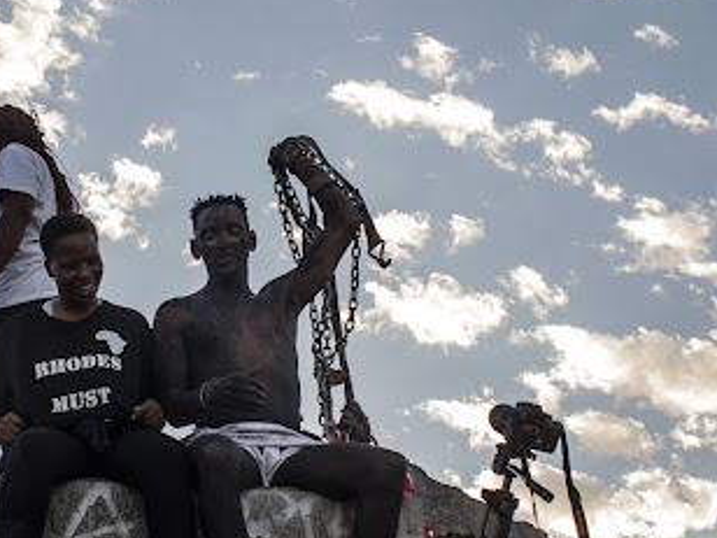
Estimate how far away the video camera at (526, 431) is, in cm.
494.1
